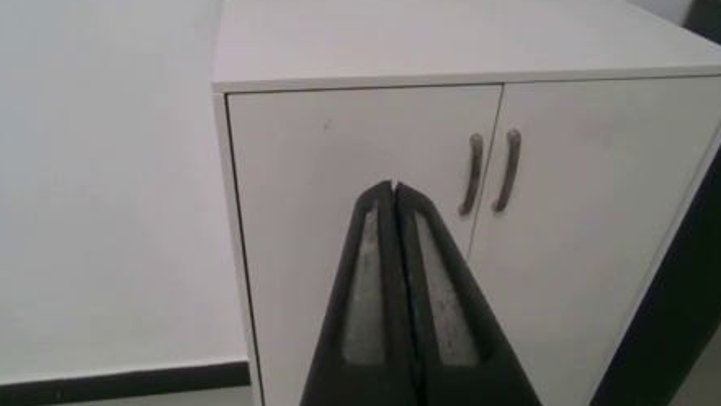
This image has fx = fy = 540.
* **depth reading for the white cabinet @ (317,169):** 471 millimetres
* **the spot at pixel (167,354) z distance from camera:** 964 millimetres
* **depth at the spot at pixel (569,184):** 545 millimetres
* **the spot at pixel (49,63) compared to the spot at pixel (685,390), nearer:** The spot at pixel (49,63)
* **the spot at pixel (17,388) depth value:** 938 millimetres
